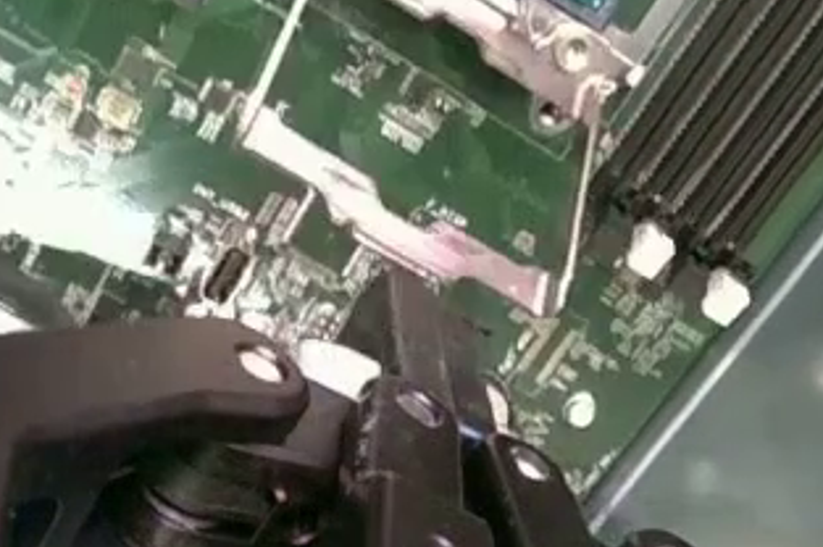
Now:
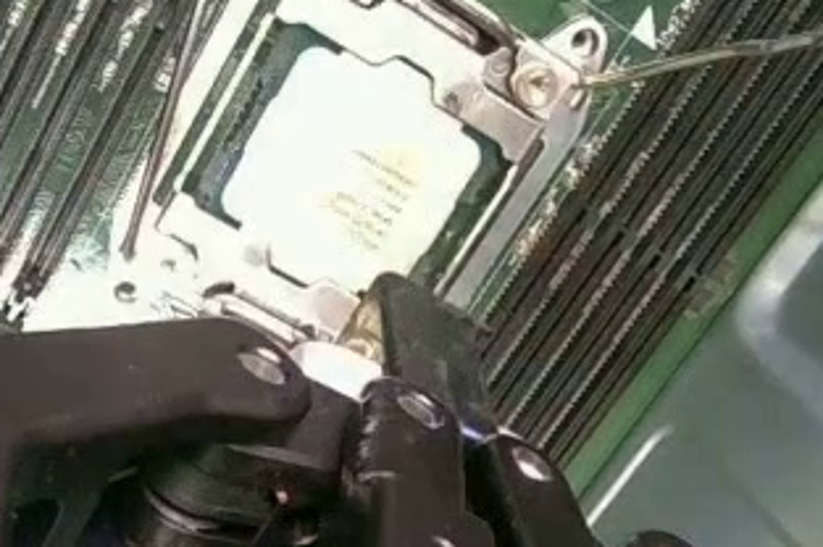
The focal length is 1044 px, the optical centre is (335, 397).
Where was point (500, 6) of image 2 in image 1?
out of view
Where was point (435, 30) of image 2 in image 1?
out of view
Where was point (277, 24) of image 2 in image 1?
out of view
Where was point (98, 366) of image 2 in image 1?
on the gripper
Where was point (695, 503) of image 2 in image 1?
out of view
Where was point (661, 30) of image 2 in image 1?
out of view
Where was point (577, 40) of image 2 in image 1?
out of view
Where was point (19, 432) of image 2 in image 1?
on the gripper
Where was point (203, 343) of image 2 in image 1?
on the gripper
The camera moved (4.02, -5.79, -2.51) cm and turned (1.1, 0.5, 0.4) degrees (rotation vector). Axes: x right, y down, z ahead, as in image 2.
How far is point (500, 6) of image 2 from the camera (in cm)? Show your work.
Match in image 1: out of view, so can't triangulate
Depth ≈ 21.1 cm
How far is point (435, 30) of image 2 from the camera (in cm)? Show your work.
Match in image 1: out of view, so can't triangulate
Depth ≈ 20.7 cm
